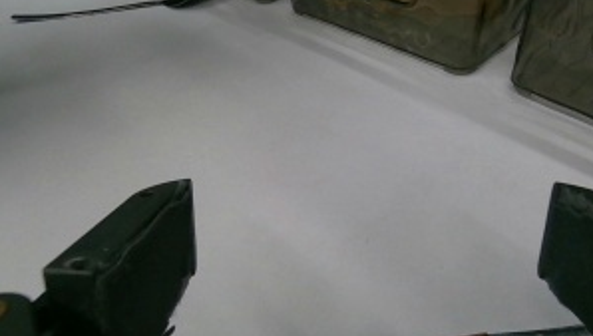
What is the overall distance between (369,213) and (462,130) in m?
0.066

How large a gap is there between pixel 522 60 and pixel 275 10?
18.5cm

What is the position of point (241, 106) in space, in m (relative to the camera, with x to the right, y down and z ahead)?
(-0.030, -0.035, 0.245)

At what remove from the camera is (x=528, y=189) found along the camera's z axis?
17.0 cm

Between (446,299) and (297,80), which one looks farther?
(297,80)

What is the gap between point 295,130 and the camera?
22.2 centimetres

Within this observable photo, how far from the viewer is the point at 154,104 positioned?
10.27 inches

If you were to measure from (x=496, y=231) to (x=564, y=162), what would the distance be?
4.9 cm

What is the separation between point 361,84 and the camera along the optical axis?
23.9 centimetres

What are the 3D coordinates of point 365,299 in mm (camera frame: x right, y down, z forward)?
(24, 46, 150)

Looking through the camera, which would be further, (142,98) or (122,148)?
(142,98)

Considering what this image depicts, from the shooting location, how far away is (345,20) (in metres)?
0.276

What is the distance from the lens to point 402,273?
0.508ft

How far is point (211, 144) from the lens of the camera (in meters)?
0.226

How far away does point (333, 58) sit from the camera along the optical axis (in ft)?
0.862

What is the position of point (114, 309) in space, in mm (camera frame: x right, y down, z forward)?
(-27, 21, 65)

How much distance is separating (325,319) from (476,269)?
5.7cm

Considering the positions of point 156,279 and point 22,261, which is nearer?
point 156,279

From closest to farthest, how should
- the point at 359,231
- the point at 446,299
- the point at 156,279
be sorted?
the point at 156,279 → the point at 446,299 → the point at 359,231

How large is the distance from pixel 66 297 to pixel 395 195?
0.457 feet

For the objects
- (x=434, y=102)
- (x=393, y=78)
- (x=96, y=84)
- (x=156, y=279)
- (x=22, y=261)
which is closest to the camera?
(x=156, y=279)

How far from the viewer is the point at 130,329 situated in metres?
0.069

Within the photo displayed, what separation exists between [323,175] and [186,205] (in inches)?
4.35
